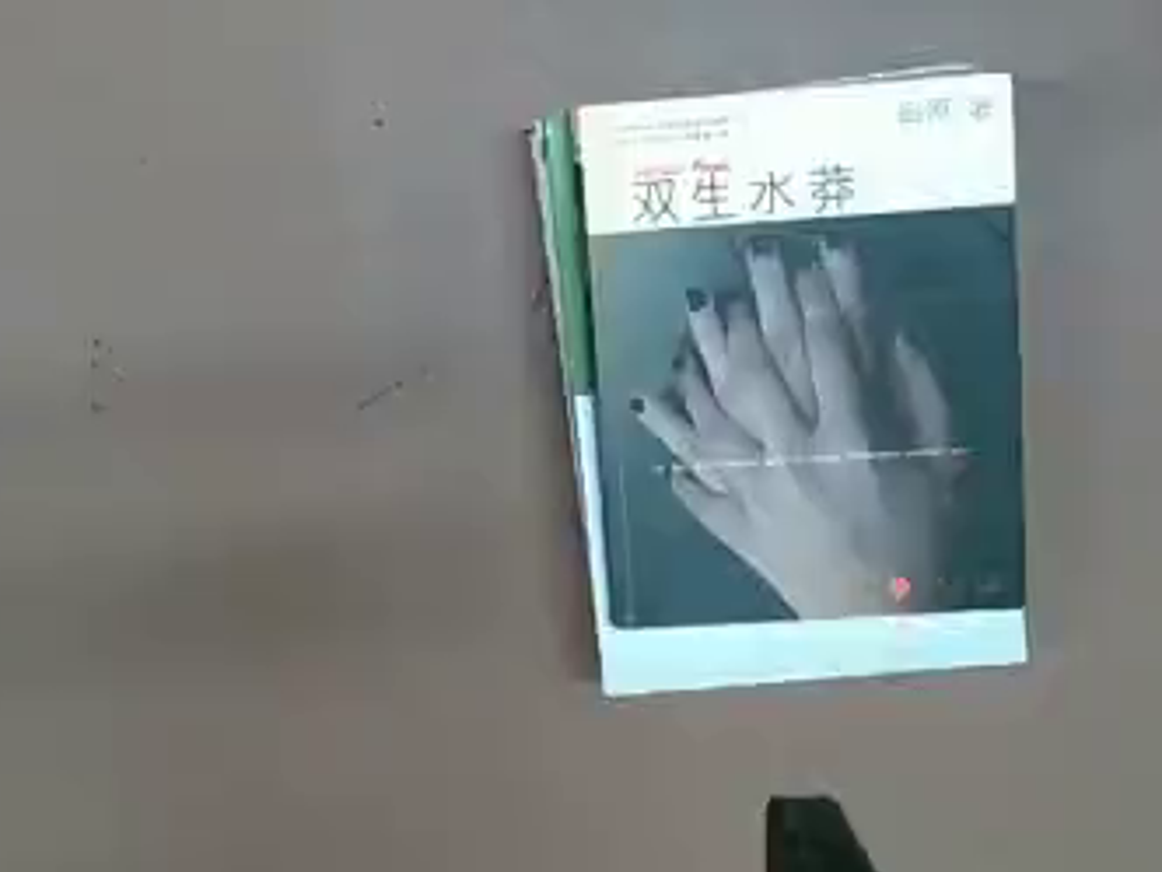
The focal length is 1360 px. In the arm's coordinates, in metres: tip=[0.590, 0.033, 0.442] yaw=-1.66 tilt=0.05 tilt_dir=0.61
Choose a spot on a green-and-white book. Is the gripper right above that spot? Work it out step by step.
Green-and-white book: at (568, 267)
Where the gripper would land: (471, 382)
Gap right in the image ≈ 0.041 m
Gap up in the image ≈ 0.050 m
Image right, in the arm's axes = (cos(yaw), sin(yaw)) = (cos(-1.66), sin(-1.66)) = (-0.089, -0.996)
Image up, in the arm's axes = (-sin(yaw), cos(yaw)) = (0.996, -0.089)
Move = gap right × image right + gap up × image up = 0.041 × (-0.089, -0.996) + 0.050 × (0.996, -0.089) = (0.046, -0.045) m
Goal = tip + move = (0.590, 0.033) + (0.046, -0.045) = (0.636, -0.012) m
Length of the move = √(0.046² + (-0.045)²) = 0.064 m
Lined up (within 0.02 m)? 0.064 ≥ 0.02, so no
